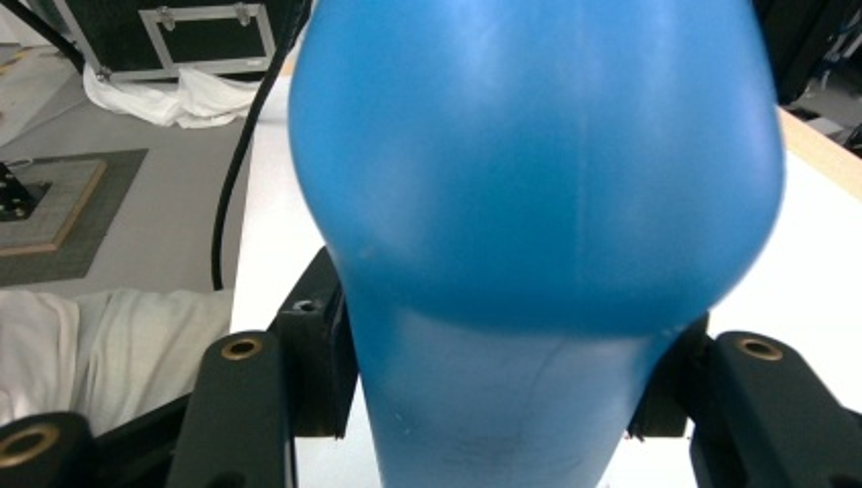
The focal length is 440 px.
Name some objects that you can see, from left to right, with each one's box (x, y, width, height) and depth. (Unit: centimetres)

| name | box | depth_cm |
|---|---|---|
| gray mat | [0, 148, 146, 139] | 121.4 |
| white cloth | [0, 291, 232, 144] | 40.6 |
| white cloth | [83, 65, 177, 63] | 170.8 |

